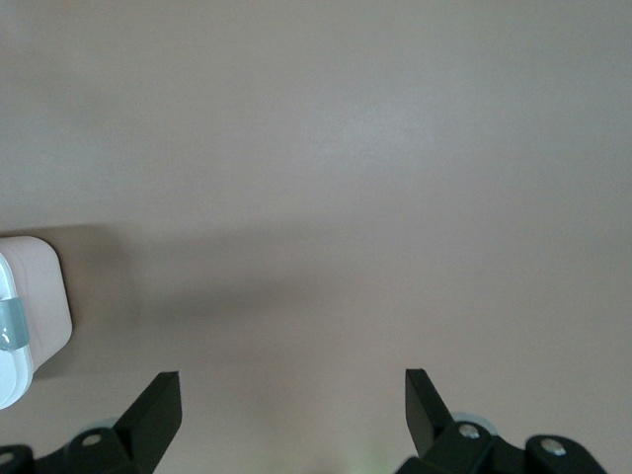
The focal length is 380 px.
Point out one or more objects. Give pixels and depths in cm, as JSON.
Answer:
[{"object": "clip", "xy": [11, 325], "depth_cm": 47.5}]

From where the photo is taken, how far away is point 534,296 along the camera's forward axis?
62.7 centimetres

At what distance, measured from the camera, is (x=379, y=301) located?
0.630 meters

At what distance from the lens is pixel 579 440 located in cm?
67.3

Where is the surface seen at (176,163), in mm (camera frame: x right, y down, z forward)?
(-221, -117, 593)

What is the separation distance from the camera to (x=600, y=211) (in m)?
0.602

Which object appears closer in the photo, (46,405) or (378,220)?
(378,220)

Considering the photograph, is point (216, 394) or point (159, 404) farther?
point (216, 394)

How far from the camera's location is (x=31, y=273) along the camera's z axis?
0.532 meters

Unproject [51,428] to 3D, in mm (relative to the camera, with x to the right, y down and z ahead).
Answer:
(-473, 337, 672)

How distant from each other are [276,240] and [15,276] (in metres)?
0.355

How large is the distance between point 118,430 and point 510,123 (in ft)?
2.067

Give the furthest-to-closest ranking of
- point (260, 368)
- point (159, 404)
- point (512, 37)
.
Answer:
point (260, 368) > point (512, 37) > point (159, 404)

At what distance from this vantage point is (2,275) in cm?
47.5

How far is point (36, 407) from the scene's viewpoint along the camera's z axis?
2.183 ft

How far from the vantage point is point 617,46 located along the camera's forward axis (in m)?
0.560

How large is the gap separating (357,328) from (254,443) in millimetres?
284

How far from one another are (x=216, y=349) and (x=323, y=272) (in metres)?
0.225
